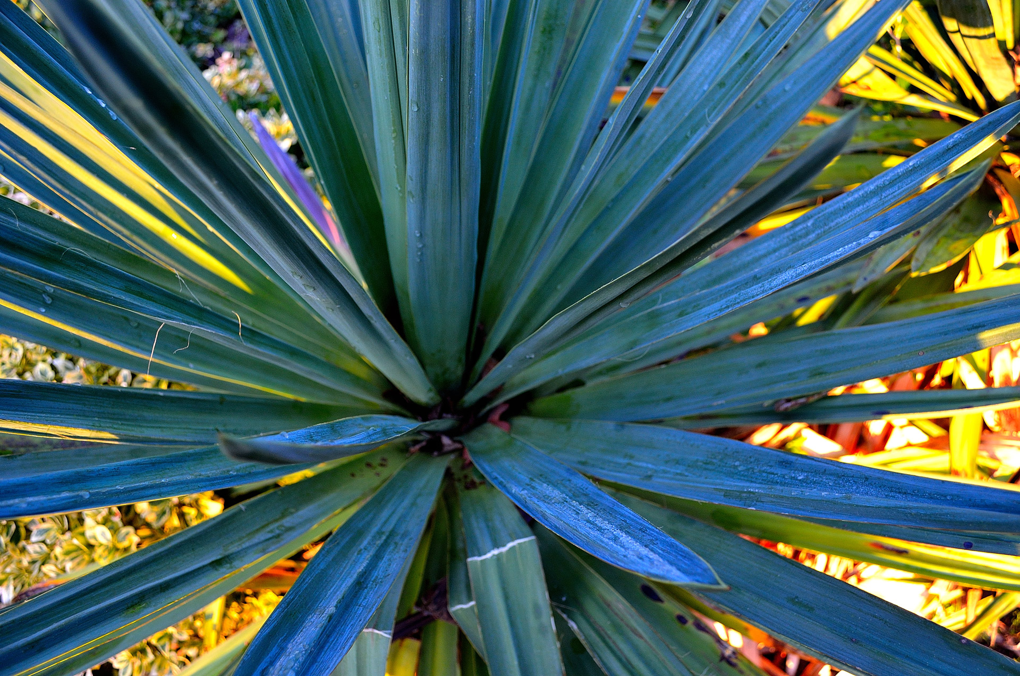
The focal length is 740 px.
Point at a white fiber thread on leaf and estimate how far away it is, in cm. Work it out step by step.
Pixel: (501, 548)
Edge pixels: (468, 559), (534, 536)
Size in the image = √((534 − 468)² + (559 − 536)²) = 70 px
True size ≈ 5.1 cm
Distance = focal length × true size / size in the image = 740 × 5.1 / 70 = 53.9 cm
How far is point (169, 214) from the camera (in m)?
0.652
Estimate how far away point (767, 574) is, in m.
0.585
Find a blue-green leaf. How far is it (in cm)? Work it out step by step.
Pixel: (739, 286)
Edge pixels: (507, 384), (980, 180)
Size in the image = √((980 − 507)² + (384 − 180)²) = 515 px
True size ≈ 40.6 cm
Distance = focal length × true size / size in the image = 740 × 40.6 / 515 = 58.3 cm
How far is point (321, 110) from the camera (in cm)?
63.5
